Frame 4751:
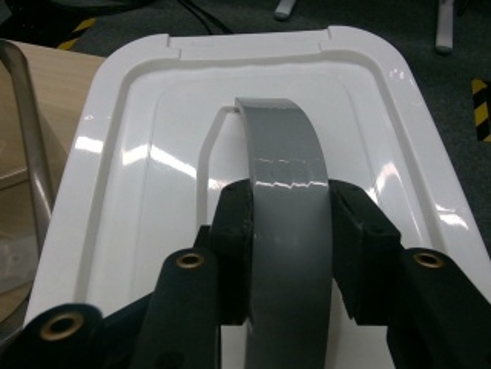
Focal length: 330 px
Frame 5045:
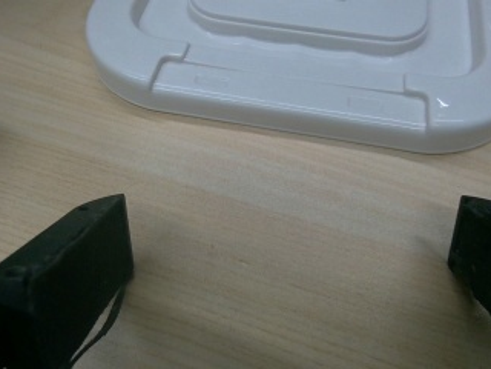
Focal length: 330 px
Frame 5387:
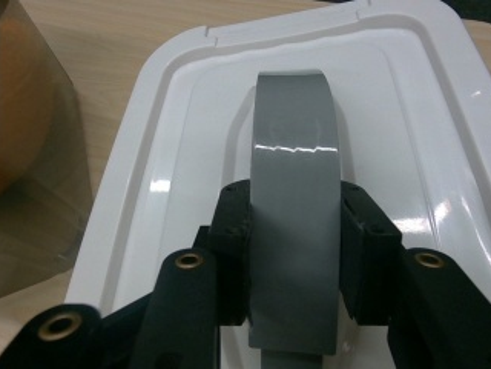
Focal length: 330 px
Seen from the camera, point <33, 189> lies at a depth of 185 millimeters.
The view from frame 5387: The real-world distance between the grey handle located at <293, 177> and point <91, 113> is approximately 272 millimeters.
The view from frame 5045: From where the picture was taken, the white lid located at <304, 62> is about 129 millimeters away.
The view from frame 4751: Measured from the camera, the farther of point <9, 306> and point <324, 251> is point <9, 306>.
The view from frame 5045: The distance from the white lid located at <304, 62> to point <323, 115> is 32 millimeters.
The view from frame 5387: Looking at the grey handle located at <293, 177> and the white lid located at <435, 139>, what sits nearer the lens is the grey handle.
